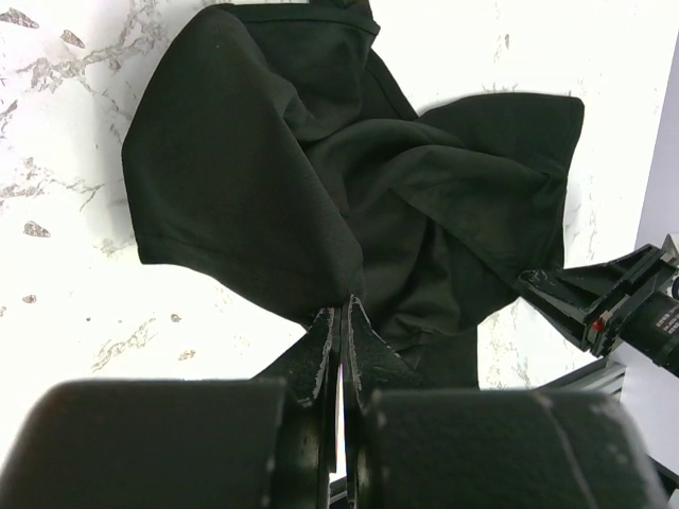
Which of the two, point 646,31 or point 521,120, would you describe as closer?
point 521,120

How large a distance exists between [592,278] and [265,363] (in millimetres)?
317

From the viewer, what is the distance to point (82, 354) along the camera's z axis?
217 millimetres

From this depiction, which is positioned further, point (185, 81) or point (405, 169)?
point (405, 169)

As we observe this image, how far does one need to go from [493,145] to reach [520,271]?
0.138 metres

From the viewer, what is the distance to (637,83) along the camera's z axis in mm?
542

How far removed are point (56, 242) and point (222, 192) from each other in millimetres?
97

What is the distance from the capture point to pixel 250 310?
271 millimetres

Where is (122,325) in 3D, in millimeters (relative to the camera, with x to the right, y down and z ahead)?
(-122, 38, 226)

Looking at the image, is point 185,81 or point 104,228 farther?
point 104,228

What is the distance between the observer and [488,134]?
360 mm

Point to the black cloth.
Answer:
(319, 180)

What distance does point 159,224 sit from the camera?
187 mm

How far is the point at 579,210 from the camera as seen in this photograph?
0.515 metres

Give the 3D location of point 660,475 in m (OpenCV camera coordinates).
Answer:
(0.342, 0.238, 0.448)

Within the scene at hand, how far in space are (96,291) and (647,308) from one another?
425 mm

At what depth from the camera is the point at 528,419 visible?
0.106 feet

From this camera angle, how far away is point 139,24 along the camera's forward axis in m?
0.204
